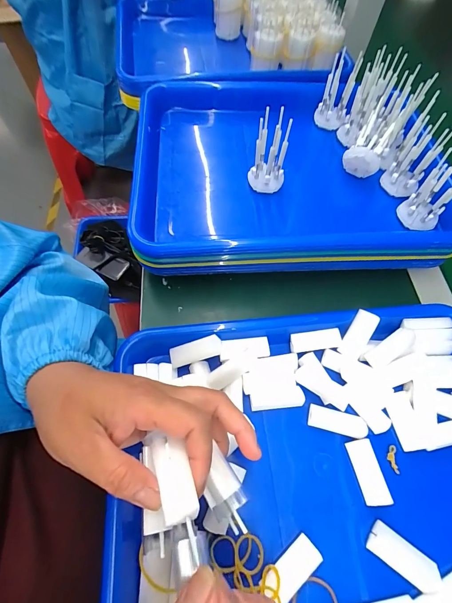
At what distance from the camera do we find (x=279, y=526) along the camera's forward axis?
0.231 metres

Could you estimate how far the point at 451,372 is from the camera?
0.274m

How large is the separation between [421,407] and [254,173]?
10.79 inches

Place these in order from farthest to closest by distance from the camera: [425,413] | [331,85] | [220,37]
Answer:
[220,37] → [331,85] → [425,413]

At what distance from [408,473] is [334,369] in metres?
0.097

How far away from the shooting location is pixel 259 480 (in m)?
0.249

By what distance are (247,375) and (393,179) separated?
0.851ft

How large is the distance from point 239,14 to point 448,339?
534 mm

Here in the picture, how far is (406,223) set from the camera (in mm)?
308

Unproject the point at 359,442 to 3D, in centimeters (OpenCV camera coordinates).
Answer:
(11.0, 11.6, 24.8)

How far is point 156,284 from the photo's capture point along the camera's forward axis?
0.323 metres

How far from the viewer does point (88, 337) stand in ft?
0.751

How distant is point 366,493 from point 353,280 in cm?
20.4

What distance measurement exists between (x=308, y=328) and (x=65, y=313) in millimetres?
207

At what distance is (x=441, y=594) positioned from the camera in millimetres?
210

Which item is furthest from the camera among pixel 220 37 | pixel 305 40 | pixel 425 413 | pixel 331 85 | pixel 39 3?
pixel 39 3

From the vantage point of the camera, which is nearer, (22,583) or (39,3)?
(22,583)

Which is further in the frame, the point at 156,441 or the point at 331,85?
the point at 331,85

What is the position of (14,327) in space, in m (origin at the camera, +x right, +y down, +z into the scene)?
(-0.154, 0.019, 0.219)

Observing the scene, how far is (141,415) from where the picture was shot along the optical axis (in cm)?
17.3

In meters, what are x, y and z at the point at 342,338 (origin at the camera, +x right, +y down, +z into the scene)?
(0.110, 0.034, 0.283)

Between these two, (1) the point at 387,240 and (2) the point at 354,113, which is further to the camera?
(2) the point at 354,113

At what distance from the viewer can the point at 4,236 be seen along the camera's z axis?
0.933 feet
